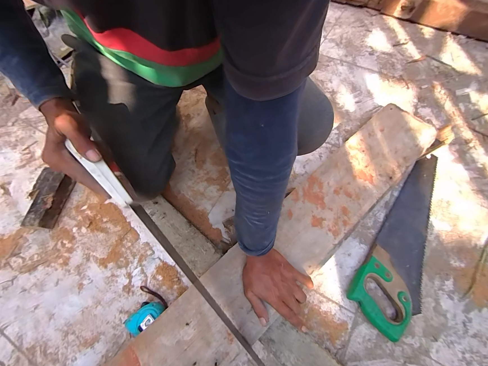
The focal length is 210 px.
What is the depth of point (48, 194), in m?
0.538
